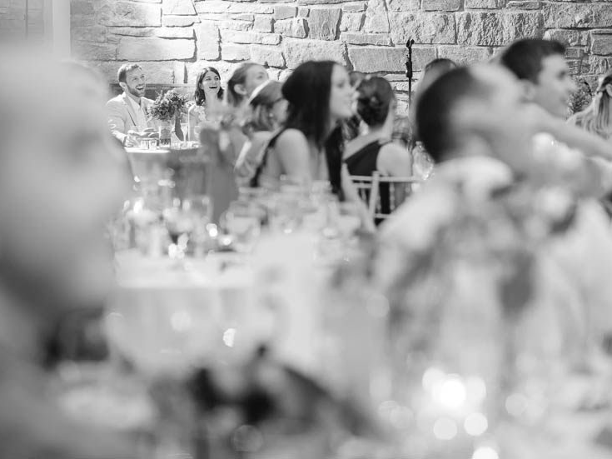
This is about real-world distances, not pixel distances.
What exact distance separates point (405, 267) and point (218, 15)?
1170cm

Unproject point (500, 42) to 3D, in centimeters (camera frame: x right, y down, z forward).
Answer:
(158, -152, 1348)

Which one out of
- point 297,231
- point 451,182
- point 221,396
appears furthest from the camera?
point 297,231

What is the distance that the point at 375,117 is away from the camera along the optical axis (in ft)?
21.8

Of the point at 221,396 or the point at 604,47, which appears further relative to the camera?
the point at 604,47

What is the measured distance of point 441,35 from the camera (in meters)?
13.4

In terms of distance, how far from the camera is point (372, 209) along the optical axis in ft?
19.4

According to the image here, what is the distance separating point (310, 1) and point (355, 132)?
18.5 feet

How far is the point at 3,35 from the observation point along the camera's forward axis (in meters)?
1.46

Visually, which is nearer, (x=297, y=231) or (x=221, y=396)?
(x=221, y=396)

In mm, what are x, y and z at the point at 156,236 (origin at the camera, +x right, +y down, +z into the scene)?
(-372, 19, 4106)

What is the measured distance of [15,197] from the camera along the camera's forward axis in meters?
1.31

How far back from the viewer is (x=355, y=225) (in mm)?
4041

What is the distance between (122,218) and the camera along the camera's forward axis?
13.5ft

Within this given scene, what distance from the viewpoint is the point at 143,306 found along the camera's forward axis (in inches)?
104

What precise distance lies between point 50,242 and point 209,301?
6.49ft

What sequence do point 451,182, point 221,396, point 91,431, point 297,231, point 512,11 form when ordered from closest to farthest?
point 91,431 → point 221,396 → point 451,182 → point 297,231 → point 512,11

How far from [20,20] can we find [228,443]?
9.84 meters

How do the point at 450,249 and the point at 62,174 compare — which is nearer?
the point at 62,174

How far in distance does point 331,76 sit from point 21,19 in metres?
6.41

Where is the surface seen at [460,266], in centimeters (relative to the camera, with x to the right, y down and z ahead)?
(20, 5, 212)

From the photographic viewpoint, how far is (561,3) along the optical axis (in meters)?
13.4

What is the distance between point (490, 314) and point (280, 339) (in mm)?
300
